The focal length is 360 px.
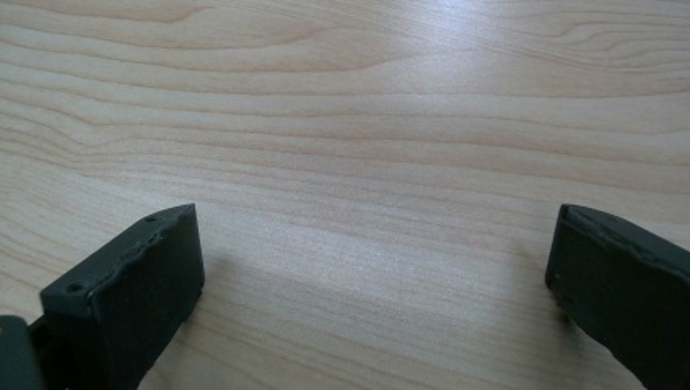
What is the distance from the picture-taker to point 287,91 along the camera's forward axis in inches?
4.96

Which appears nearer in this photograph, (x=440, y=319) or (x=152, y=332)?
(x=152, y=332)

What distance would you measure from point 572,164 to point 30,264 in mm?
163

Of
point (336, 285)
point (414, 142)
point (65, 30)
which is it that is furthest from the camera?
point (65, 30)

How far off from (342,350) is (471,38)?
0.123 meters

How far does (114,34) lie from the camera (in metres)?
0.140

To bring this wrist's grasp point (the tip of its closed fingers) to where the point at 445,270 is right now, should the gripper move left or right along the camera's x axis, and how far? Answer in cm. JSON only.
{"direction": "right", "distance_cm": 1.9}

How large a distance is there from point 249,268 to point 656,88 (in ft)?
0.502

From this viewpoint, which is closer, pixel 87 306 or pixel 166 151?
pixel 87 306

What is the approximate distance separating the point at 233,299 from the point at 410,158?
6.7cm

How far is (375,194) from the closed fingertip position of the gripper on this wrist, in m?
0.008

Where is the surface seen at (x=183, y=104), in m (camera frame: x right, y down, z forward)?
(-0.056, -0.031, 0.123)

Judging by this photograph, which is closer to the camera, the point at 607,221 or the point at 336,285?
the point at 607,221

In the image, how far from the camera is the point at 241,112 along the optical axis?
122 millimetres

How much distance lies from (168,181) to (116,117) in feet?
0.113

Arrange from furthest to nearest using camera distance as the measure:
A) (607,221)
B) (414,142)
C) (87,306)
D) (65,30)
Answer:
(65,30) → (414,142) → (607,221) → (87,306)

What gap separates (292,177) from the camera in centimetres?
11.0

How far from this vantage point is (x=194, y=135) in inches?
4.61

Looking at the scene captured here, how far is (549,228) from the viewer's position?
0.336ft

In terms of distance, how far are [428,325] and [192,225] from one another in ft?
0.204

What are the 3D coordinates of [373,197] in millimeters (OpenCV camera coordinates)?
(9, 1, 107)

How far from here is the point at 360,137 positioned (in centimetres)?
11.7

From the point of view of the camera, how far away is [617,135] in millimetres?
117

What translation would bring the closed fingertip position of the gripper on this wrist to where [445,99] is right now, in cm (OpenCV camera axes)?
(2.7, -4.0, 1.2)

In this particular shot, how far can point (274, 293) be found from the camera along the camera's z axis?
9.4 cm

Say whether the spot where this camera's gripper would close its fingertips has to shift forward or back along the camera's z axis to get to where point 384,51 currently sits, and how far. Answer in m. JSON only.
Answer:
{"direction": "forward", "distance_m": 0.023}

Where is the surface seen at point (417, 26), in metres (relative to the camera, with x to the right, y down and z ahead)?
(0.029, -0.068, 0.142)
